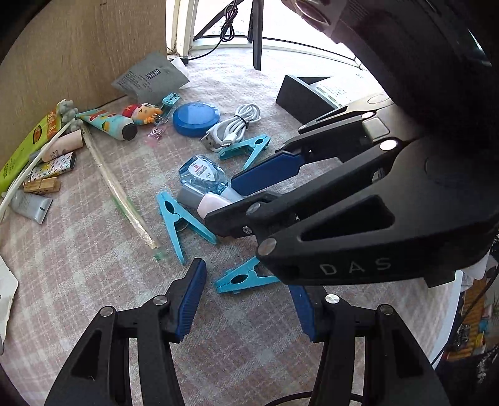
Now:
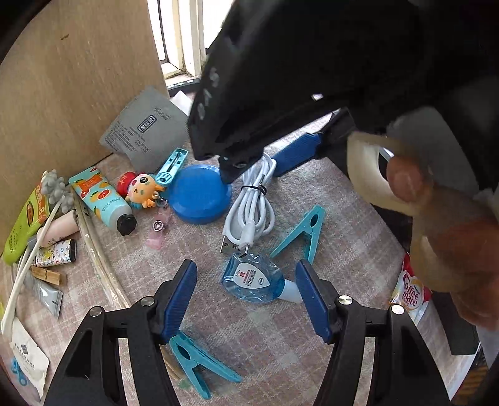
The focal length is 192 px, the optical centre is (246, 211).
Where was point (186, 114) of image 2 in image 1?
[182, 72]
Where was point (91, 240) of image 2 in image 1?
[93, 148]
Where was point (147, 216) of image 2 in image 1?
[145, 131]
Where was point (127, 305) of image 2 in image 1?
[118, 187]
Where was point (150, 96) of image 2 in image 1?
[157, 57]
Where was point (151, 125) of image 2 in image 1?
[156, 75]
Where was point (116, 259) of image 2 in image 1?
[114, 159]
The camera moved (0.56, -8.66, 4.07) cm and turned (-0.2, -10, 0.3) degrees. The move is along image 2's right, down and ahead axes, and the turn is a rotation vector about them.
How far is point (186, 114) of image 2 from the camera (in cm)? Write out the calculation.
Same point in image 1: (182, 72)
Lens distortion: too large to triangulate
Depth ≈ 15.8 cm
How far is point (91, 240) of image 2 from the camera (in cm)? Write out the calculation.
Same point in image 1: (93, 148)
Lens distortion: too large to triangulate
Depth ≈ 12.0 cm
